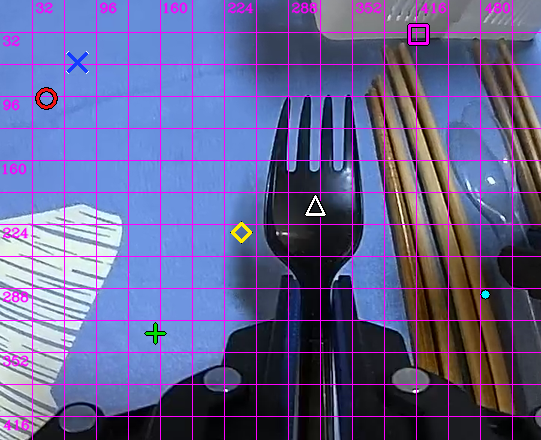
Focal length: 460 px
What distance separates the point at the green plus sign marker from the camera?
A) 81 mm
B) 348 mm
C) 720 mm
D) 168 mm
D)
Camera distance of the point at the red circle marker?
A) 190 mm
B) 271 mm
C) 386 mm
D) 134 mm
A)
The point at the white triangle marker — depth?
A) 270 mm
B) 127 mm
B)
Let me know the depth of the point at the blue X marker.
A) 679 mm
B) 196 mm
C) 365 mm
B)
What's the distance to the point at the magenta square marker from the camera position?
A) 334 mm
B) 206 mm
B)
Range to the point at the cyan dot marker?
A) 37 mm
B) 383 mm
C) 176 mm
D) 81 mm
C)
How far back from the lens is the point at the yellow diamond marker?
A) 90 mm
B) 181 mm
B)
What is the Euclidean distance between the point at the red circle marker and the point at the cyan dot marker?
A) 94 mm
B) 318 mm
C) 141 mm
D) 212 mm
D)
